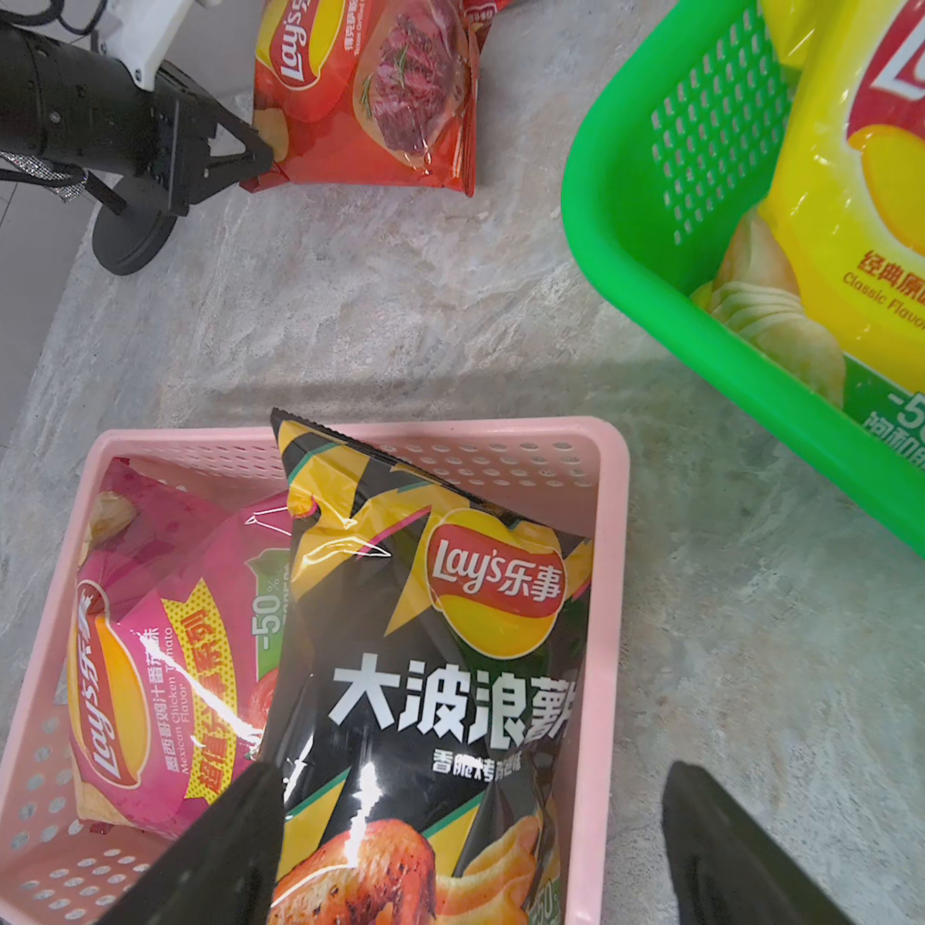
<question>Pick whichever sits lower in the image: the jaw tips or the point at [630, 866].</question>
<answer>In the image, the point at [630, 866] appears lower than the jaw tips.</answer>
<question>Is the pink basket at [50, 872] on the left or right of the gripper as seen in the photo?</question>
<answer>Horizontally, the pink basket at [50, 872] is offset from the gripper to the left.</answer>
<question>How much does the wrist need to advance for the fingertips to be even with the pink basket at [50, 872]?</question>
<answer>Depth-wise, along the approach, the pink basket at [50, 872] lies in front of the fingers by 0.116 m.</answer>
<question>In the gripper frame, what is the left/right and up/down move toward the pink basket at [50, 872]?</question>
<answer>Aligning the claw with the pink basket at [50, 872] in the gripper frame takes 0.254 m to the left and 0.241 m down.</answer>
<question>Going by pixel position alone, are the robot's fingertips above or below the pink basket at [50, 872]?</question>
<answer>In the 2D image, the robot's fingertips are above the pink basket at [50, 872].</answer>
